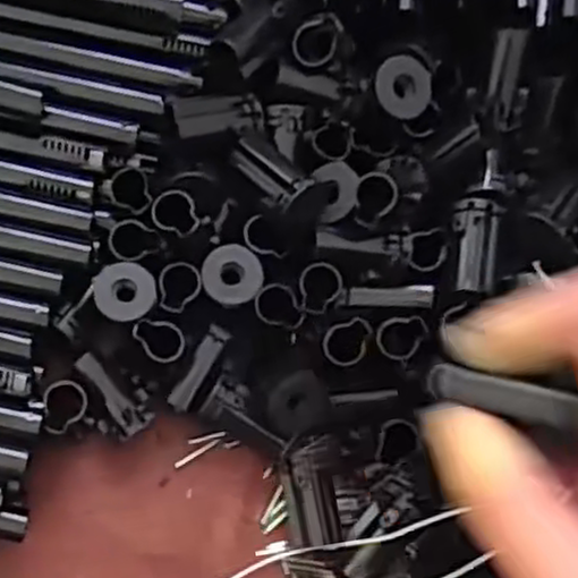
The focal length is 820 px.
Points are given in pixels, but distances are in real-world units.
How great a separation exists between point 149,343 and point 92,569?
89 millimetres

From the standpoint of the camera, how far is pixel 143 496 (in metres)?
0.303

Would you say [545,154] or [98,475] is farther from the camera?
[545,154]

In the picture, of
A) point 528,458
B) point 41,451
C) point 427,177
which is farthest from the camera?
point 427,177

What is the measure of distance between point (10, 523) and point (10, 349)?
61mm

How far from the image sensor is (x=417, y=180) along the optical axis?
0.320 metres

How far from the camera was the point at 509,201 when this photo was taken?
327 mm

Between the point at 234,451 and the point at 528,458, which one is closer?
the point at 528,458

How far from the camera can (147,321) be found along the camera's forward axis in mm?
285

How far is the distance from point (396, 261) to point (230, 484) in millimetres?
103

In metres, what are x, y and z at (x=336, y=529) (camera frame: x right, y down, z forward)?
(0.017, 0.087, 0.297)

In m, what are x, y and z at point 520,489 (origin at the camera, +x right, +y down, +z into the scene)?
(0.055, 0.049, 0.208)

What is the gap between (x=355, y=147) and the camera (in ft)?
1.064

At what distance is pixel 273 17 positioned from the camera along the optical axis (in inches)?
12.36

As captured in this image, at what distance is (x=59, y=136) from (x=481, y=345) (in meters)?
0.171

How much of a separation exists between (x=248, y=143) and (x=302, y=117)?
0.023 m

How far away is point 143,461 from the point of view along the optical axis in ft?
1.005

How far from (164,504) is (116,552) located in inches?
1.01

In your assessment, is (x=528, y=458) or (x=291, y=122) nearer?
(x=528, y=458)

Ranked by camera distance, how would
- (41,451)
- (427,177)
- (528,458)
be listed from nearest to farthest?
(528,458) < (41,451) < (427,177)

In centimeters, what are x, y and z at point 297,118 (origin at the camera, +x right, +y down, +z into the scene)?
(0.2, -6.2, 31.8)

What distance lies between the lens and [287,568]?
0.304 meters

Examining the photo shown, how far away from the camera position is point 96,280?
0.289 meters
